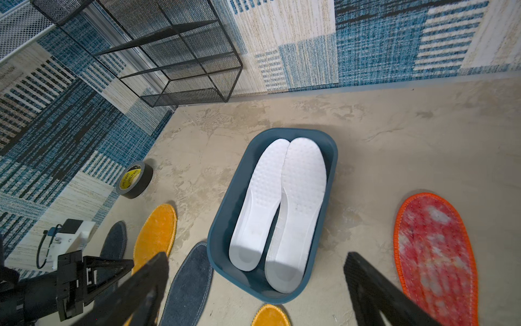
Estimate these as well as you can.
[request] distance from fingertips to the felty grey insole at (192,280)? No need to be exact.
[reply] 30 cm
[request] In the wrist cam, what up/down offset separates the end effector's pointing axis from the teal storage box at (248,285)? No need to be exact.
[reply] 16 cm down
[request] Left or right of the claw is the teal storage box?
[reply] left
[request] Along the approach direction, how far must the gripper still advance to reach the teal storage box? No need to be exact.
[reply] 9 cm
